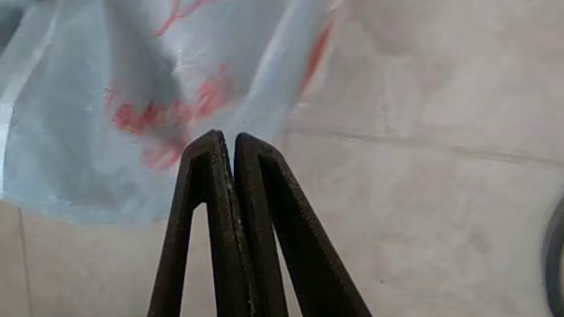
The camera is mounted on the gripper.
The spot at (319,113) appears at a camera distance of 56.5 centimetres.
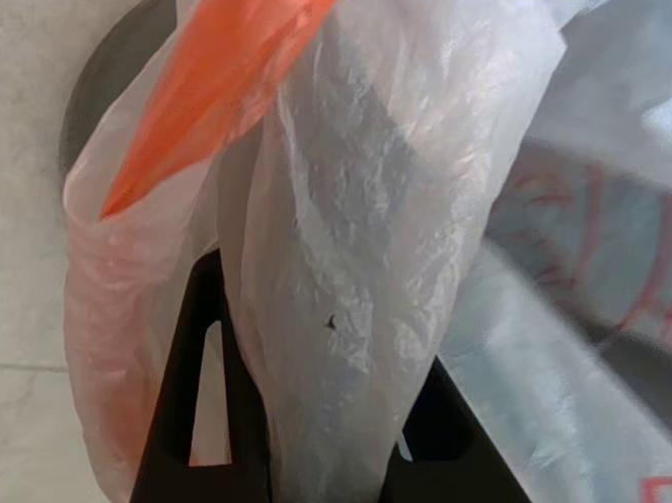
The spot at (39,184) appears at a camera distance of 35.2 centimetres.
